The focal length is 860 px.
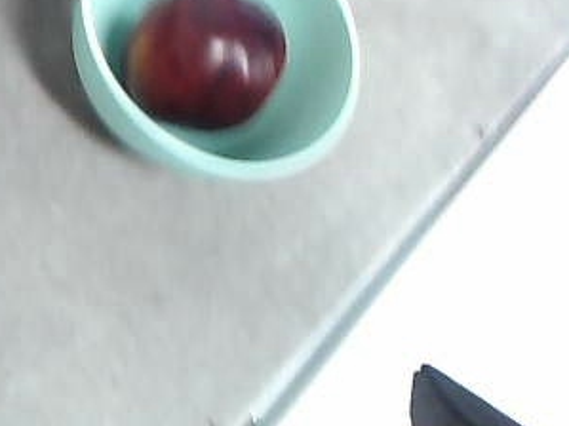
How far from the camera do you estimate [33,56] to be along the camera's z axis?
339mm

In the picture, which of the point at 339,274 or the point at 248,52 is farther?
the point at 339,274

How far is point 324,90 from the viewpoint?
35.9cm

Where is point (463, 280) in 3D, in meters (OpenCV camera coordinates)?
(0.084, 0.032, 0.429)

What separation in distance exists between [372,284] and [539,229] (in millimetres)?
113

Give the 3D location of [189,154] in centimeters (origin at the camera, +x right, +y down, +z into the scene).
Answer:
(-3.4, -2.1, 30.7)

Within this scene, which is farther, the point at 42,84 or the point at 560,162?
the point at 560,162

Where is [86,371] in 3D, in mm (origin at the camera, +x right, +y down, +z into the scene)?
(-74, 60, 318)

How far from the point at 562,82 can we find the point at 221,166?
0.886ft

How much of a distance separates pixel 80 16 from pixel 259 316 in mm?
145

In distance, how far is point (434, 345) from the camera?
409 mm

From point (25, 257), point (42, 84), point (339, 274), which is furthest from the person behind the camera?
point (339, 274)

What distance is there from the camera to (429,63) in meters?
0.458

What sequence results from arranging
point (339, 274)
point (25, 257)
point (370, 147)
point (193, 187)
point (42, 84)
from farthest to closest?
point (370, 147)
point (339, 274)
point (193, 187)
point (42, 84)
point (25, 257)

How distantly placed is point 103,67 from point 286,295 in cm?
13.2

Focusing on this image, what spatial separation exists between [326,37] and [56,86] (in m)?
0.115

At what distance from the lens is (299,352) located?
0.371 metres

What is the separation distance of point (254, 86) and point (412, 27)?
0.158 meters

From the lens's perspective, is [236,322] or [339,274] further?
[339,274]

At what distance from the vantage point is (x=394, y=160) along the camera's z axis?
428 millimetres

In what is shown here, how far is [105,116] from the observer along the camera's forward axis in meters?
0.320

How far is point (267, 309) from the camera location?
368 mm

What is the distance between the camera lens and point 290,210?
0.388m
